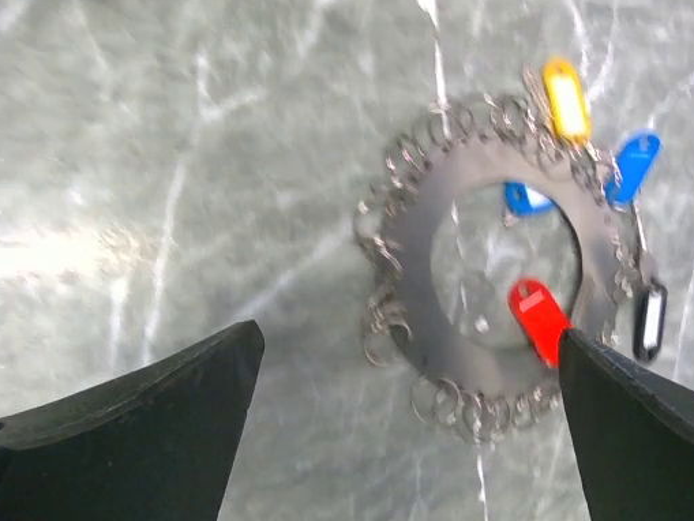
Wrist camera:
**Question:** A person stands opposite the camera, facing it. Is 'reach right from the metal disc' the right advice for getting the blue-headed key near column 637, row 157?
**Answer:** No.

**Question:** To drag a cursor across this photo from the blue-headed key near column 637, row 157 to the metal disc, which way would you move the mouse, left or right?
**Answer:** Left.

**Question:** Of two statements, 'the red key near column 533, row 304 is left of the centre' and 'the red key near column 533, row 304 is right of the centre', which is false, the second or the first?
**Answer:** The first.

